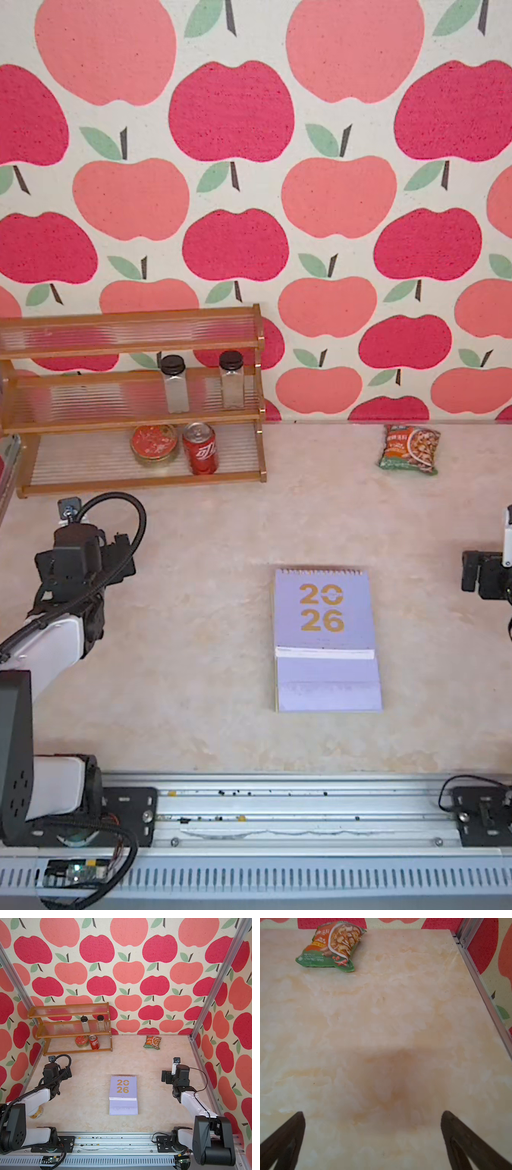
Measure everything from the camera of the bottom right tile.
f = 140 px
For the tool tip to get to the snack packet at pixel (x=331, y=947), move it 79 millimeters to the left, 116 millimeters up and 259 millimeters forward.
